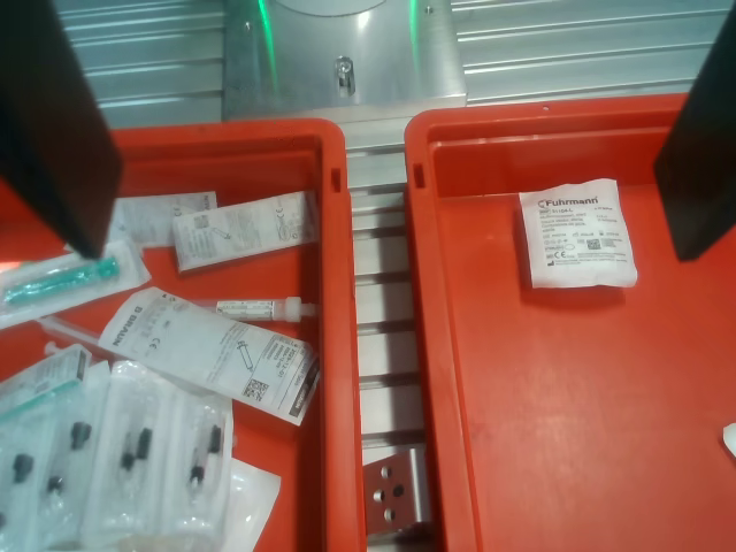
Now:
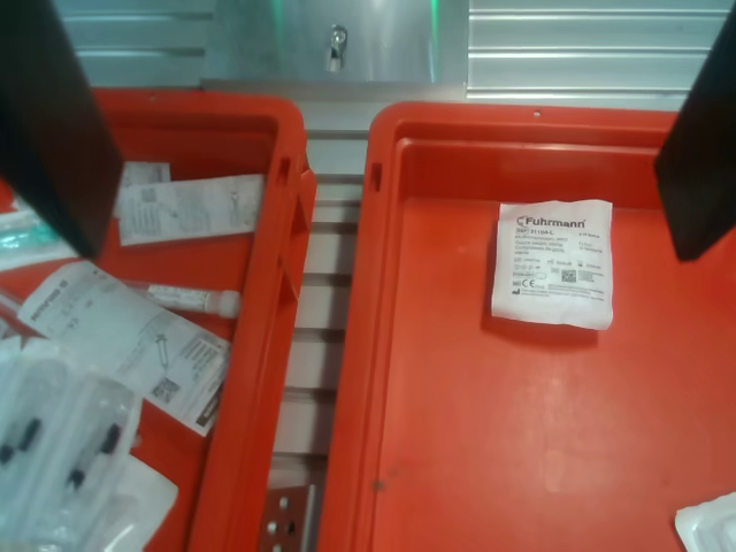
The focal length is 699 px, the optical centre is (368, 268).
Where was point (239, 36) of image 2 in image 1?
[252, 75]
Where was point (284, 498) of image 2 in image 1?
[384, 468]
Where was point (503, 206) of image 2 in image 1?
[521, 194]
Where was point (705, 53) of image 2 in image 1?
[665, 51]
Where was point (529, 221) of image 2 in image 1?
[549, 203]
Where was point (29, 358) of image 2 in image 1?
[120, 379]
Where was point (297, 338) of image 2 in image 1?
[359, 333]
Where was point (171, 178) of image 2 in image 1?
[218, 205]
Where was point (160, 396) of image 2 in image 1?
[251, 395]
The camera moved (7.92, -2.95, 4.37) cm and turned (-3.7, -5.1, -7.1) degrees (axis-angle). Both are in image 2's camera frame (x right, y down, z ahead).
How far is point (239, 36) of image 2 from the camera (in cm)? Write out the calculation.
Same point in image 1: (252, 75)
Lens distortion: small
Without the rotation = (252, 75) rotated by (3.7, 5.1, 7.1) degrees = (341, 18)
Parallax in x = 341 − 239 = 102 px
Pixels from centre = 341 − 368 = -27 px
Depth = (focal length × move right − pixels from centre × move ahead) / parallax = (699 × 7.92 − (-27) × 4.37) / 102 = (5536.08 − (-117.99)) / 102 = 5654.07 / 102 = 55.4 cm
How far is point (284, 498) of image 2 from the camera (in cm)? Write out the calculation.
Same point in image 1: (384, 468)
Lens distortion: small
Without the rotation = (384, 468) rotated by (3.7, 5.1, 7.1) degrees = (424, 425)
Parallax in x = 424 − 284 = 140 px
Pixels from centre = 424 − 368 = 56 px
Depth = (focal length × move right − pixels from centre × move ahead) / parallax = (699 × 7.92 − 56 × 4.37) / 140 = (5536.08 − 244.72) / 140 = 5291.36 / 140 = 37.8 cm
